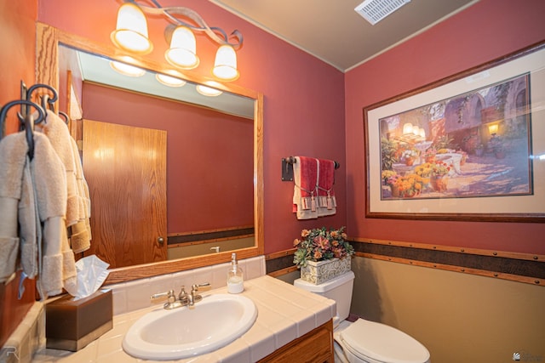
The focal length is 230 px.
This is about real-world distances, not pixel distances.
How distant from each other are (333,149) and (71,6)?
5.49 ft

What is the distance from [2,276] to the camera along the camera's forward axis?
43 centimetres

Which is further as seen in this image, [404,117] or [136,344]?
[404,117]

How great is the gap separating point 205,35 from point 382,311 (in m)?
2.14

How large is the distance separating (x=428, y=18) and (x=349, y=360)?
2.07 m

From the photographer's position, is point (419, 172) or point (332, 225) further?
point (332, 225)

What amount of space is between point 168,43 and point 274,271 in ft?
4.55

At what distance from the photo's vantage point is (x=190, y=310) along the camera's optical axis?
3.20 feet

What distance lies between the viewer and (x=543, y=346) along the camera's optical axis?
1.12 meters

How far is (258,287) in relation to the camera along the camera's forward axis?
1195 mm

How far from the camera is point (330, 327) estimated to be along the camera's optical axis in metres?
1.02

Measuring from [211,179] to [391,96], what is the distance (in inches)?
56.5

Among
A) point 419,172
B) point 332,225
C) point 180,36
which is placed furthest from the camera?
point 332,225

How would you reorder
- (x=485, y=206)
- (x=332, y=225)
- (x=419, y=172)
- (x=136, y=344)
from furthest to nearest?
(x=332, y=225)
(x=419, y=172)
(x=485, y=206)
(x=136, y=344)

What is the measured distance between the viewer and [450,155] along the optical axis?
4.66 feet

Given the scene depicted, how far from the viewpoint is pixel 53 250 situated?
509 mm

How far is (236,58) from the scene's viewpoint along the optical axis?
1.30m

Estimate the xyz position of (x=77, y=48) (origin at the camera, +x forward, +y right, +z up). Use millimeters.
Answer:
(915, -770, 525)

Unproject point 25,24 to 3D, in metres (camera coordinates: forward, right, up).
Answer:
(0.73, -0.78, 0.50)

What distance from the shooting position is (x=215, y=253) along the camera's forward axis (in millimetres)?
1217

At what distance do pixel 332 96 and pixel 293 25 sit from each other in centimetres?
63

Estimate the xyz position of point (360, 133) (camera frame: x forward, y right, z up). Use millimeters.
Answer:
(1901, 725, 399)
